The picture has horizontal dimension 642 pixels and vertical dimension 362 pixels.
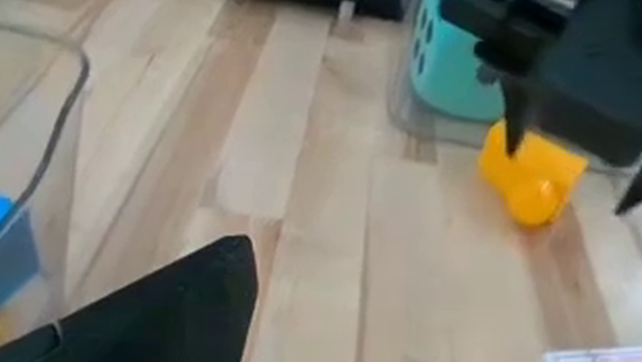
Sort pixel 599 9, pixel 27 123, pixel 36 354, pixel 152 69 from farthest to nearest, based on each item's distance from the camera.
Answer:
1. pixel 152 69
2. pixel 27 123
3. pixel 599 9
4. pixel 36 354

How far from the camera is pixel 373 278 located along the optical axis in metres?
0.342

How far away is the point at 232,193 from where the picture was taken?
14.94 inches

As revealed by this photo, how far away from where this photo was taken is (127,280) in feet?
1.052

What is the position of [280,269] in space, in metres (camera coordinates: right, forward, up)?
(-0.018, 0.337, -0.043)

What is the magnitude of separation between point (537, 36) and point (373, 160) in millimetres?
154

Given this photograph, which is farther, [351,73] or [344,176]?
[351,73]

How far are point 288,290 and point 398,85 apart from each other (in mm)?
234

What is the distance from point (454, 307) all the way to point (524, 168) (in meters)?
0.106

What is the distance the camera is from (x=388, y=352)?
305 mm

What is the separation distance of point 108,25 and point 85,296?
10.34 inches

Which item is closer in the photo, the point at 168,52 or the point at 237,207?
the point at 237,207

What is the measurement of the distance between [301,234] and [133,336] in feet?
0.929

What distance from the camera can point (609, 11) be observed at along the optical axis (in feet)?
0.805

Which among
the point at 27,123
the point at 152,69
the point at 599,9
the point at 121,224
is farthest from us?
the point at 152,69

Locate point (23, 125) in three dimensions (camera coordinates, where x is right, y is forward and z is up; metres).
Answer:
(-0.157, 0.395, 0.031)

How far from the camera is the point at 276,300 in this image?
321 mm

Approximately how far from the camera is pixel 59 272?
31.7 centimetres

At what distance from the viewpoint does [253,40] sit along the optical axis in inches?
20.99

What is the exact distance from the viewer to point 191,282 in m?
0.092

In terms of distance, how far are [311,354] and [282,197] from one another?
0.108m

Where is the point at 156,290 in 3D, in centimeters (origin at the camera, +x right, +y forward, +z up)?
(-2.0, 8.9, -1.4)
